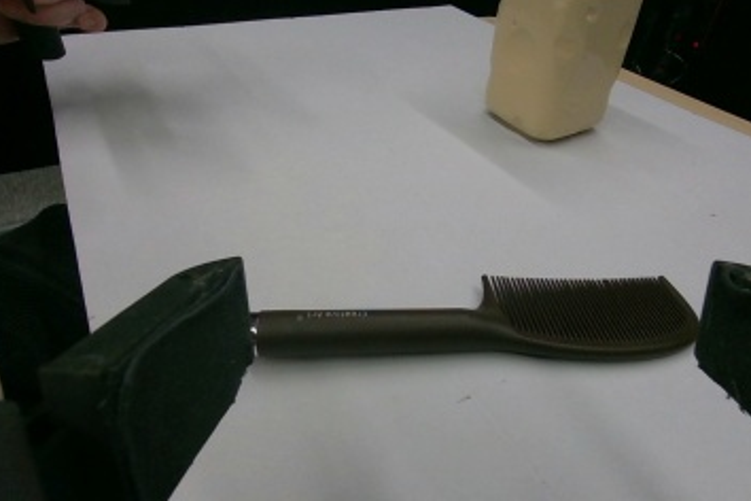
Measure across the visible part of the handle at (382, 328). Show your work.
Actual size ≈ 1.8 cm
Edge pixels: (382, 311), (382, 353)
Size in the image = 353 - 311 = 42 px
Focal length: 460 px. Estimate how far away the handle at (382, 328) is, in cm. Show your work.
Distance from the camera = focal length × actual size / size in the image = 460 × 1.8 / 42 = 19.7 cm
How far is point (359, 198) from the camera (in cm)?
29.3
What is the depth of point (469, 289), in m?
0.238
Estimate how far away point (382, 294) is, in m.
0.232
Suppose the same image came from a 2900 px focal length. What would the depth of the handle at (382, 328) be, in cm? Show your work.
Distance from the camera = focal length × actual size / size in the image = 2900 × 1.8 / 42 = 124.3 cm
